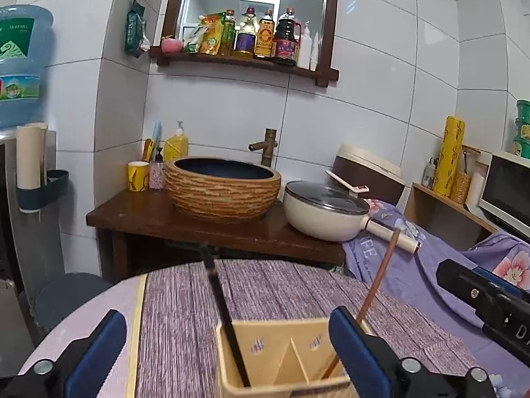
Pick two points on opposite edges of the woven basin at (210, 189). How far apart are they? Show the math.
Actual span: about 33.8 cm
Edge pixels: (165, 182), (275, 198)
Span in pixels = sqrt((275 - 165)^2 + (198 - 182)^2) = 111 px
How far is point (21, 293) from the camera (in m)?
0.66
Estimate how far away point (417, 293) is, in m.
0.63
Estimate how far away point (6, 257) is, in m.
0.59
